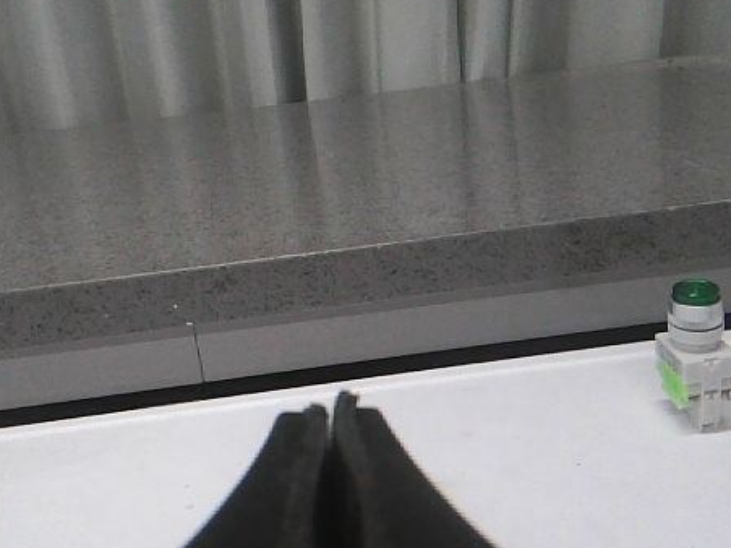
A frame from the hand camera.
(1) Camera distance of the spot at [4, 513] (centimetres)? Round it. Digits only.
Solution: 44
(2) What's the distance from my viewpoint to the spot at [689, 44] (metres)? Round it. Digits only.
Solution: 1.20
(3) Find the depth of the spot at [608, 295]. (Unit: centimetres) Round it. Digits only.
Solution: 55
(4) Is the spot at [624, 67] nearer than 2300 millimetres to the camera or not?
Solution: Yes
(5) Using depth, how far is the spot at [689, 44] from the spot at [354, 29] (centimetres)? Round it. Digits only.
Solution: 50
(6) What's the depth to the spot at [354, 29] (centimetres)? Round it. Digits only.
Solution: 110
